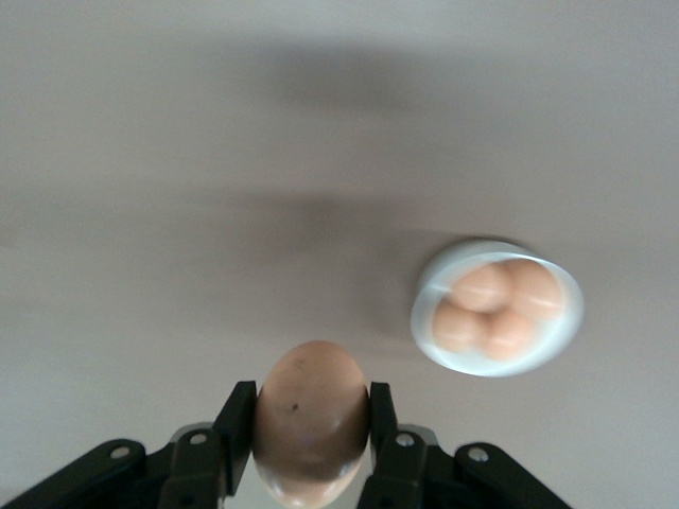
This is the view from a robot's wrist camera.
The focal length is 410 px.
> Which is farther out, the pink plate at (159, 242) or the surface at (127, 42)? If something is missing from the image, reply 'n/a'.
n/a
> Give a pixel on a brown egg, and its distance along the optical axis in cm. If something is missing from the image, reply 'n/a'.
(312, 419), 13 centimetres
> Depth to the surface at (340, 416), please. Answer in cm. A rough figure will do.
The depth is 14 centimetres.
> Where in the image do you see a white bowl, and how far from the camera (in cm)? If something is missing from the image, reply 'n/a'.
(421, 318), 35 centimetres
